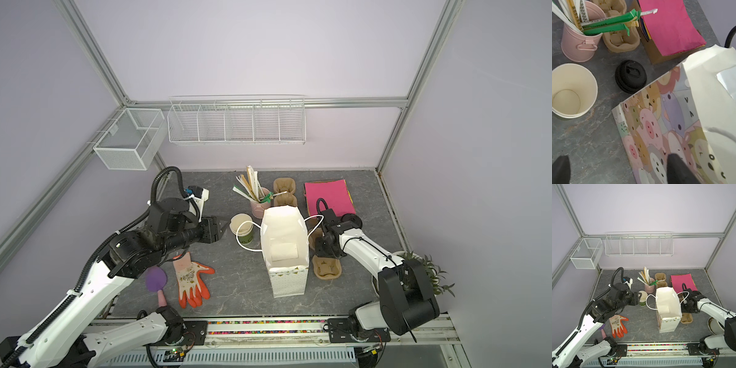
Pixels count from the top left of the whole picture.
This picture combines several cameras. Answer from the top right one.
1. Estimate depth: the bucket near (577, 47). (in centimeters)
34.7 centimeters
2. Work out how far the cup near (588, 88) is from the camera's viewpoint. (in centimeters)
31.9 centimeters
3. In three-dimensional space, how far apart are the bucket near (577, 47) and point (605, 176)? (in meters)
0.274 meters
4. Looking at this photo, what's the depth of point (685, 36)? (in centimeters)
58.0 centimeters
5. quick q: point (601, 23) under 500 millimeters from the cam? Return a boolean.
true
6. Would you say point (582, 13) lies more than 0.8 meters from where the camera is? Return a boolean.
false
